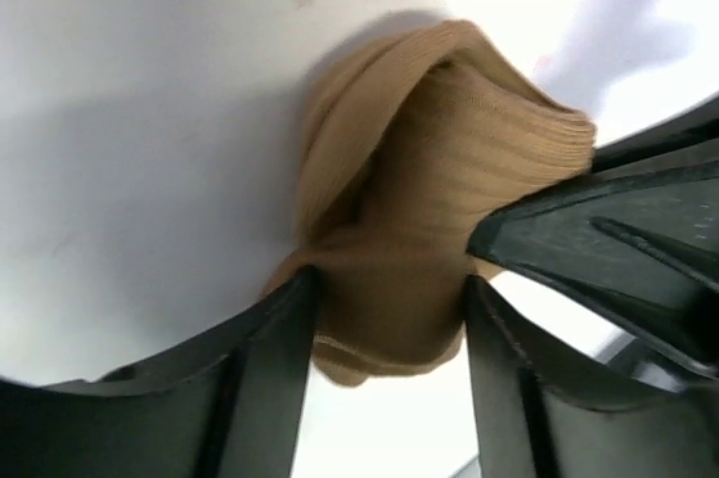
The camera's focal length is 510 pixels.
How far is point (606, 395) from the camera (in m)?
0.065
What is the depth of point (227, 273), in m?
0.138
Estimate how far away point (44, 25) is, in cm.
8.9
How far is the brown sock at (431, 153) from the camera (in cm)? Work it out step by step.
Actual size ≈ 8.4 cm
Edge pixels: (321, 308), (501, 57)
Size in the image = sqrt((501 - 321)^2 + (308 - 57)^2) = 309 px
Depth = focal length * actual size / size in the image = 510 * 8.4 / 309 = 13.9 cm
